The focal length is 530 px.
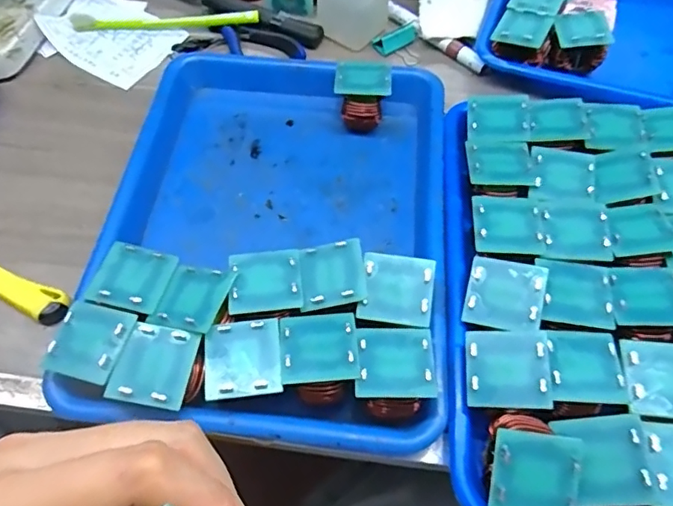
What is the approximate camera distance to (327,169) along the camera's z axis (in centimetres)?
45.7

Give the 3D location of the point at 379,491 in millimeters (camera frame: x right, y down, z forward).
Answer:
(39, 217, 483)

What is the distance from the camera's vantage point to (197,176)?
454 millimetres

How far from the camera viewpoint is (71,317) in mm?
331

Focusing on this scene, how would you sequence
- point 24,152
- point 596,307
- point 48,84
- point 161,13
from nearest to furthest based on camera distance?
point 596,307
point 24,152
point 48,84
point 161,13

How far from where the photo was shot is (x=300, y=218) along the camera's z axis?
43.1 centimetres

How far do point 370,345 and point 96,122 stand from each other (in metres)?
0.342

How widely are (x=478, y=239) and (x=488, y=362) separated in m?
0.087

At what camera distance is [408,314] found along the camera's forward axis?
340 mm

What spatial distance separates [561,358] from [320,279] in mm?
156

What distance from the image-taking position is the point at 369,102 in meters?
0.453

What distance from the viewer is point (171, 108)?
0.479 m

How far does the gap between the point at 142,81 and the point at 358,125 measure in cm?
22.0

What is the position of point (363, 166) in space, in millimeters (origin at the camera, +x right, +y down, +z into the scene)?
(24, -75, 461)

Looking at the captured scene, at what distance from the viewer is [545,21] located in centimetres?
49.1

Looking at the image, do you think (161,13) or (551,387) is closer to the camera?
(551,387)

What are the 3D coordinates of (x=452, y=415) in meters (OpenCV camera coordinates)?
(0.070, 0.098, 0.318)

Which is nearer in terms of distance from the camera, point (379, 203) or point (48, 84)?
point (379, 203)

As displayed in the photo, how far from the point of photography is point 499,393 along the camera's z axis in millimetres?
310

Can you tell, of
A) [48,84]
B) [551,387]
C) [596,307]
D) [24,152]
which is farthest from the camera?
[48,84]

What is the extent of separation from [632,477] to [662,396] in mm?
58

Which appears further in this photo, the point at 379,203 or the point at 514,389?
the point at 379,203
